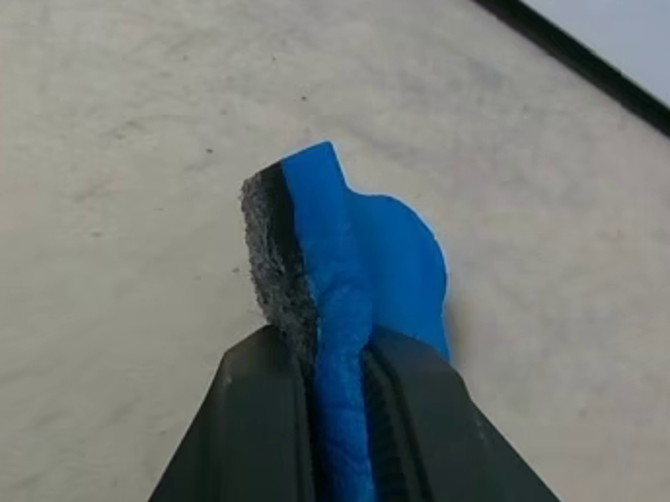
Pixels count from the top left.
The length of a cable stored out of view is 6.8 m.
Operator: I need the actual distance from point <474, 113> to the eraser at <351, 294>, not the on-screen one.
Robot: 94 mm
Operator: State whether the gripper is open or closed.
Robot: Closed on an object
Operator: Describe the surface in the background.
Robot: It is a pale, greyish-beige surface with faint marks and small dark specks.
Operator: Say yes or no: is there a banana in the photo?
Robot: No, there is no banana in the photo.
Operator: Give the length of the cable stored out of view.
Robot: 6.8 m
